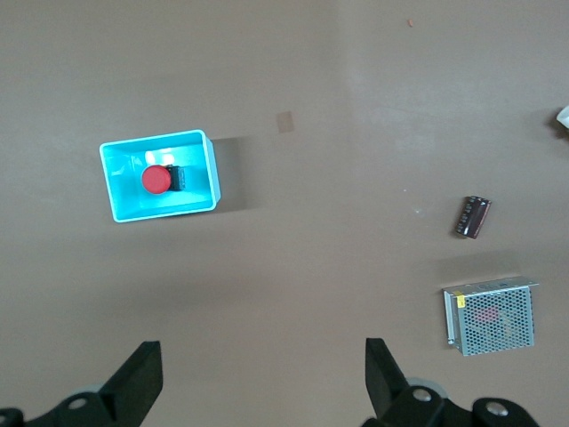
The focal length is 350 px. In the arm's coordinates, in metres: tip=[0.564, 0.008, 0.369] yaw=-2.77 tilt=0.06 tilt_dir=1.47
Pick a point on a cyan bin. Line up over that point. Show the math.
Cyan bin: at (212, 173)
Where the gripper would land: (288, 221)
Error right in the image ≈ -0.103 m
Error up in the image ≈ 0.078 m
Image right, in the arm's axes = (cos(yaw), sin(yaw)) = (cos(-2.77), sin(-2.77)) = (-0.932, -0.363)
Image up, in the arm's axes = (-sin(yaw), cos(yaw)) = (0.363, -0.932)
Move = error right × image right + error up × image up = -0.103 × (-0.932, -0.363) + 0.078 × (0.363, -0.932) = (0.124, -0.035) m
Goal = tip + move = (0.564, 0.008) + (0.124, -0.035) = (0.688, -0.027) m
Distance to move = √(0.124² + (-0.035)²) = 0.129 m
Lined up before moving (within 0.02 m)? 0.129 ≥ 0.02, so no
